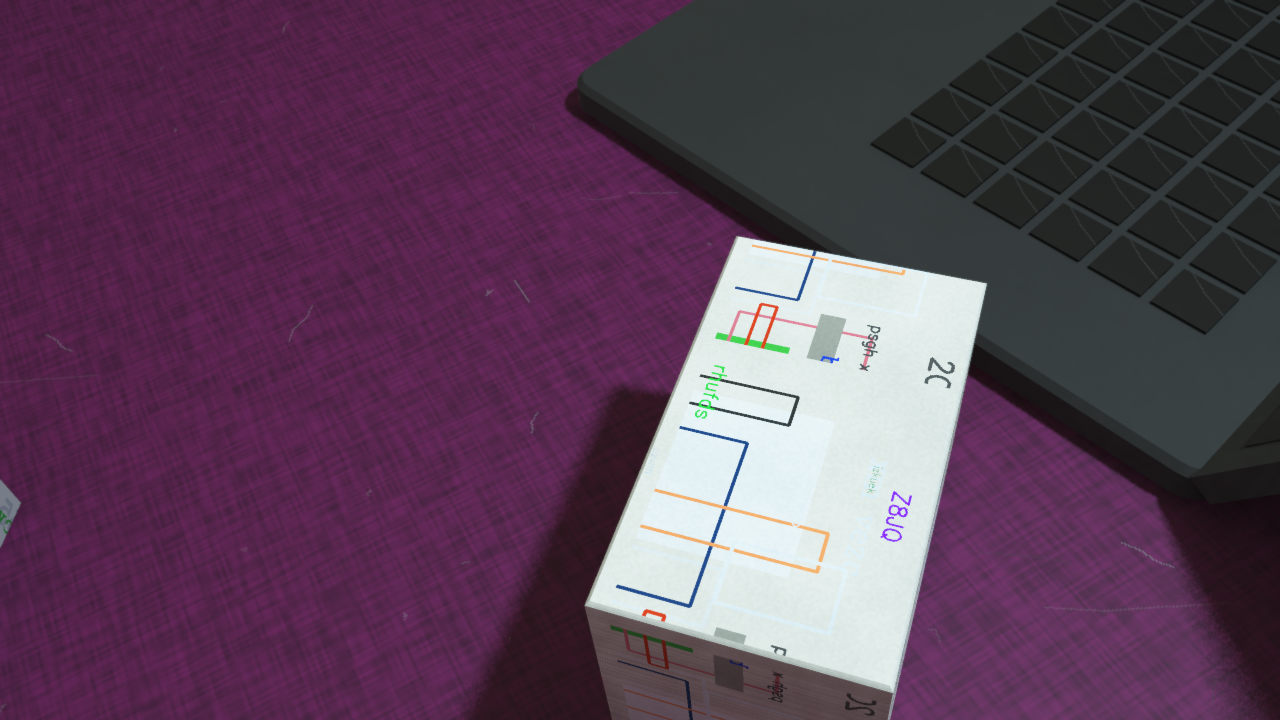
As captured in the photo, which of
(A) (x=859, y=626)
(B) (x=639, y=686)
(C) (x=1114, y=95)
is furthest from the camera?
(C) (x=1114, y=95)

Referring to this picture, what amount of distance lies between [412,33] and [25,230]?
0.488 feet

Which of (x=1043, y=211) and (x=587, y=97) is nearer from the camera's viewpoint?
(x=1043, y=211)

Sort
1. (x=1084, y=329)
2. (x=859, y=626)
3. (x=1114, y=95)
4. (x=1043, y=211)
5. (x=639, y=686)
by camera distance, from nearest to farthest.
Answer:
(x=859, y=626) → (x=639, y=686) → (x=1084, y=329) → (x=1043, y=211) → (x=1114, y=95)

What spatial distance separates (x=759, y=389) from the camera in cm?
24.5

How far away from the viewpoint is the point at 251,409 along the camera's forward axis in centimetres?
33.5

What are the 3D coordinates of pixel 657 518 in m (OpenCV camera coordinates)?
(0.003, 0.030, 0.227)

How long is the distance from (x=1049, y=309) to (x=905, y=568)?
0.130 meters

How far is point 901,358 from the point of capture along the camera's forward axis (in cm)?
24.7

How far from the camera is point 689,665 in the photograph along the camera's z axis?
0.222 m

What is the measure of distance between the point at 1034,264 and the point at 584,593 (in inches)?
6.00

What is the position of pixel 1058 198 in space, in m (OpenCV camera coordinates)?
(0.120, -0.046, 0.346)

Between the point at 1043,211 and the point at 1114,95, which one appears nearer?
the point at 1043,211

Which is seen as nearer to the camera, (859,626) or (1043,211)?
(859,626)

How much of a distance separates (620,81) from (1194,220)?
0.180 metres

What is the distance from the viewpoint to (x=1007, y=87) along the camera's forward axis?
0.377m

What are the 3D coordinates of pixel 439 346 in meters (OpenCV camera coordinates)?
(-0.057, -0.004, 0.344)

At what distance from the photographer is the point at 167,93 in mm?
430

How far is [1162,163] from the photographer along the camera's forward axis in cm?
35.0

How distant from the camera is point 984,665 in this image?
0.890 ft

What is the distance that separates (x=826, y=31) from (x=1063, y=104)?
0.082 meters

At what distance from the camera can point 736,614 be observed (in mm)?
213

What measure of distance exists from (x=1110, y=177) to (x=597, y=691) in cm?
20.8
